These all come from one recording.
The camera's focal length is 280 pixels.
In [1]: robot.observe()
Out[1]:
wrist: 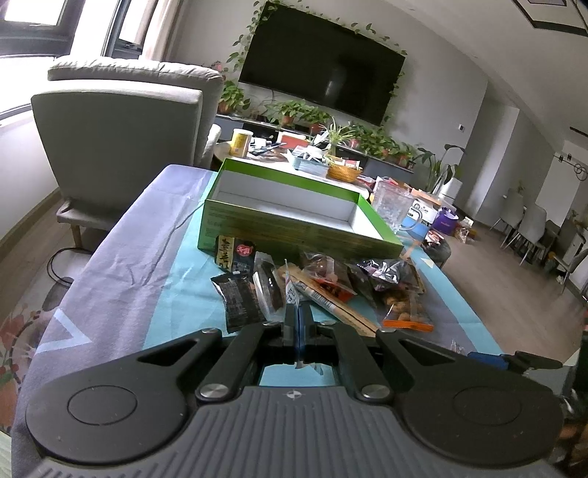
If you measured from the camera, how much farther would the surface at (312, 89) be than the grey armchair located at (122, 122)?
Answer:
1.91 metres
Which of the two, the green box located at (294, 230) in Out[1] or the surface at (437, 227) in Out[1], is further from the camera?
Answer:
the surface at (437, 227) in Out[1]
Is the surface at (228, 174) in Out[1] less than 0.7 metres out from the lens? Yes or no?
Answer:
yes
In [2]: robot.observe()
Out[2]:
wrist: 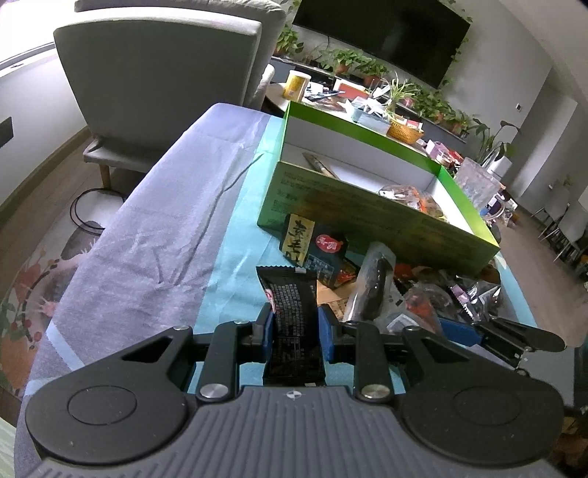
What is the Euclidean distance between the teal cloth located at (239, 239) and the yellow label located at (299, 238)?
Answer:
0.05 metres
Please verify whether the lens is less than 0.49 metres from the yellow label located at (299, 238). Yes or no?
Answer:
yes
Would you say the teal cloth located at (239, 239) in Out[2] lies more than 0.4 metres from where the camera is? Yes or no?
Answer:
no
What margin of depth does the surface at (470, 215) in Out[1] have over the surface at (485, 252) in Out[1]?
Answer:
1.13 metres
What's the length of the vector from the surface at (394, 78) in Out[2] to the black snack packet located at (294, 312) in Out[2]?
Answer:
2.94 metres
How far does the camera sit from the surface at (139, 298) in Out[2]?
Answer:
0.16 metres
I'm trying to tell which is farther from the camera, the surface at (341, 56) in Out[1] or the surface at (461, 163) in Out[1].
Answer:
the surface at (461, 163) in Out[1]
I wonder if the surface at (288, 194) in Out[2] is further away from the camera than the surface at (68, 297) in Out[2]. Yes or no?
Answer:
yes
